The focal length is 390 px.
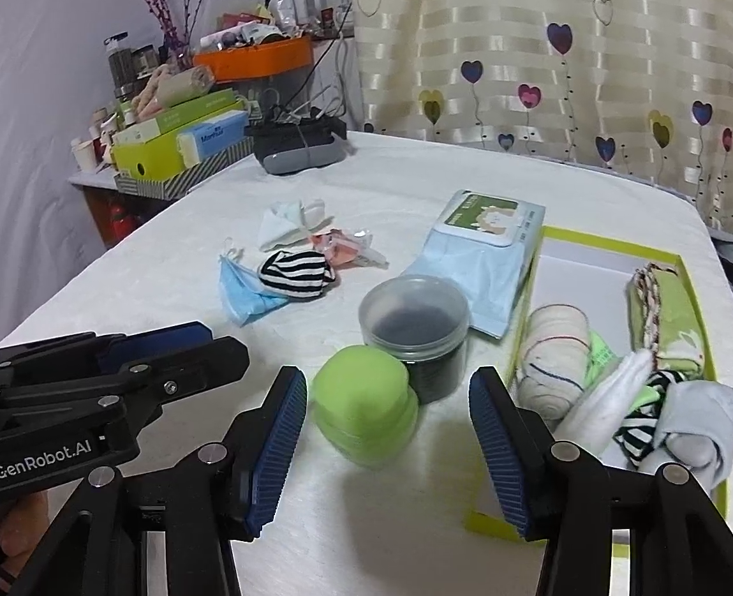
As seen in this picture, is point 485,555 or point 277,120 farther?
point 277,120

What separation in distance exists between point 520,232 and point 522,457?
0.806 feet

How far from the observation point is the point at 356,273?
1.235 ft

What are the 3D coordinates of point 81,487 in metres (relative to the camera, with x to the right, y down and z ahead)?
(-0.062, 0.042, 0.061)

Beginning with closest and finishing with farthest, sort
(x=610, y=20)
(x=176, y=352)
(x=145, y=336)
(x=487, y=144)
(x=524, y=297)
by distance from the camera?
(x=176, y=352) < (x=145, y=336) < (x=524, y=297) < (x=610, y=20) < (x=487, y=144)

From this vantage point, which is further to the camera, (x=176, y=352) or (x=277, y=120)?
(x=277, y=120)

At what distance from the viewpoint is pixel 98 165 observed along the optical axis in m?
0.917

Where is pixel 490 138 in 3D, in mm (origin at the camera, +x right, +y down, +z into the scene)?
(249, -321, 721)

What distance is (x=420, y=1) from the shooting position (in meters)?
0.590

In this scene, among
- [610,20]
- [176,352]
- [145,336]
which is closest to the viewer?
[176,352]

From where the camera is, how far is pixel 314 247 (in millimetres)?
381

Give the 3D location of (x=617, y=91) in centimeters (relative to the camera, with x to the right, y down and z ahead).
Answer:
(45.7, -37.3, 53.5)

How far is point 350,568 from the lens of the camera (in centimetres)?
17.6

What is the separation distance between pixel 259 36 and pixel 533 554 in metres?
0.990

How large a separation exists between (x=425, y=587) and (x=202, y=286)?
13.33 inches

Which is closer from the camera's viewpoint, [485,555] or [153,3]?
[485,555]

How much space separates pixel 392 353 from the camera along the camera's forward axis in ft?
0.732

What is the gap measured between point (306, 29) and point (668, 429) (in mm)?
1020

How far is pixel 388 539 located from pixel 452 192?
1.354ft

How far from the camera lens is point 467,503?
0.652ft

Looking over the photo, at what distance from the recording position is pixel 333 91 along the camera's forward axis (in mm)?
880

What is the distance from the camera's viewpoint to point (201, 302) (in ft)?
1.195

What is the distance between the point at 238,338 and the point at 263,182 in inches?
13.07
